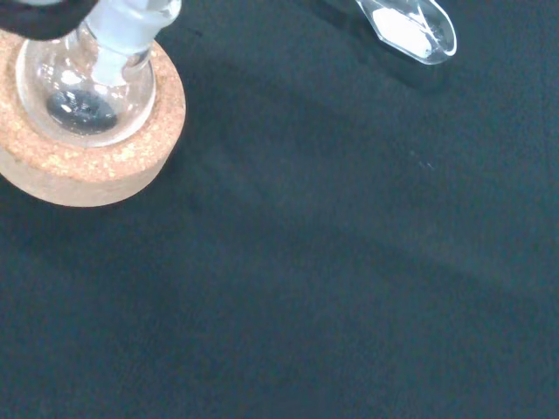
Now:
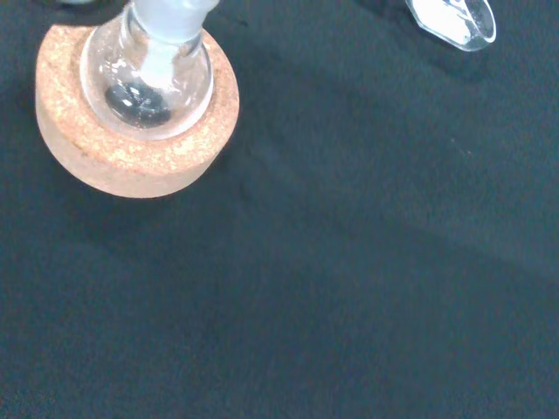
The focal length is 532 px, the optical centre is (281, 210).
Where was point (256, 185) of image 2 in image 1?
[207, 195]
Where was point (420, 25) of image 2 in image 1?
[380, 38]
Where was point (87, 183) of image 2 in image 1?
[26, 191]
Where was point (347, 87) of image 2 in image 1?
[304, 98]
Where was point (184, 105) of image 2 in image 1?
[127, 111]
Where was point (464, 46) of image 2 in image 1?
[425, 60]
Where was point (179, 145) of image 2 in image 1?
[119, 152]
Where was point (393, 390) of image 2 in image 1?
[345, 405]
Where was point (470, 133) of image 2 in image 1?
[430, 145]
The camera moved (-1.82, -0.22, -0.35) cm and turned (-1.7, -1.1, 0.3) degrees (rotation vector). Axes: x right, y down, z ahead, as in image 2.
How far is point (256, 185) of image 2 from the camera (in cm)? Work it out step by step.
Match in image 1: (207, 195)
Lens distortion: small
Corrected for the turn = (207, 195) rotated by (1.7, 1.1, -0.3) degrees = (217, 180)
Parallax in x = 217 - 256 = -39 px
Pixels from centre = 217 - 281 = -64 px
Depth = (focal length * move right - pixels from centre * move ahead) / parallax = (532 * (-1.82) - (-64) * (-0.35)) / (-39) = (-968.24 - 22.4) / (-39) = -990.64 / (-39) = 25.4 cm
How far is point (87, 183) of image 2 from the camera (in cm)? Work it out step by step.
Match in image 1: (26, 191)
Lens distortion: small
Corrected for the turn = (26, 191) rotated by (1.7, 1.1, -0.3) degrees = (38, 177)
Parallax in x = 38 - 87 = -49 px
Pixels from centre = 38 - 281 = -243 px
Depth = (focal length * move right - pixels from centre * move ahead) / parallax = (532 * (-1.82) - (-243) * (-0.35)) / (-49) = (-968.24 - 85.05) / (-49) = -1053.29 / (-49) = 21.5 cm
